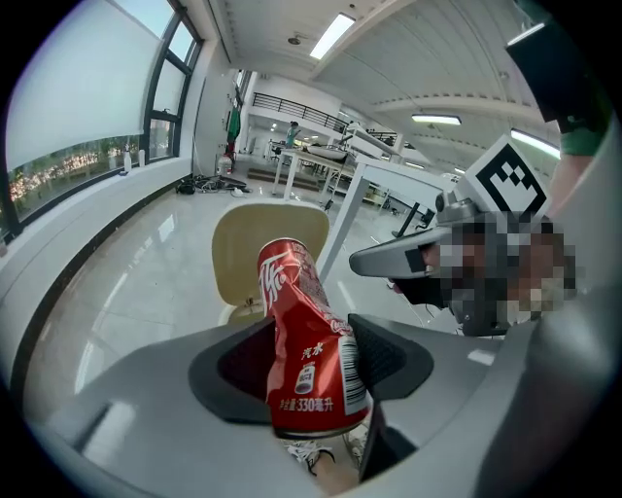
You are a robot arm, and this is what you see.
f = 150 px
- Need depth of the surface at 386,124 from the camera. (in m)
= 3.39
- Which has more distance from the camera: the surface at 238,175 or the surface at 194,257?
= surface at 238,175
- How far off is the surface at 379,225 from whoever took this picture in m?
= 2.70
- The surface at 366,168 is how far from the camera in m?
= 0.45
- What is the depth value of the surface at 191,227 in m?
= 1.04
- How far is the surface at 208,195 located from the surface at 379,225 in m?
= 2.90
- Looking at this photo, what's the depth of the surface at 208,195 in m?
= 1.66
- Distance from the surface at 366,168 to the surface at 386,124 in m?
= 5.05
